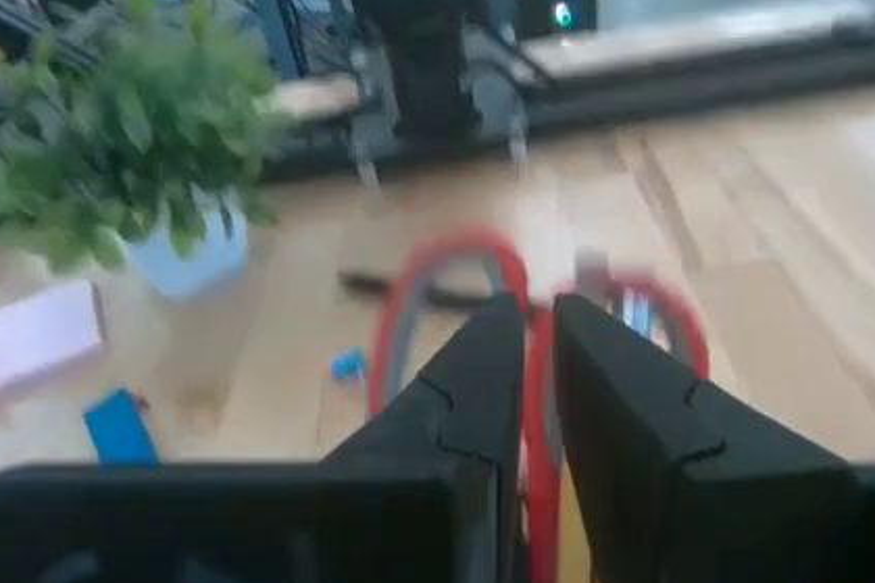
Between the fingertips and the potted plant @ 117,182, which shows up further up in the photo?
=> the potted plant @ 117,182
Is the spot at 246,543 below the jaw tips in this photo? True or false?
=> true
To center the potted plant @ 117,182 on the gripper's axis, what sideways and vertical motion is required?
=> left by 0.194 meters, down by 0.047 meters
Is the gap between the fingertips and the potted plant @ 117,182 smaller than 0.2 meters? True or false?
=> false
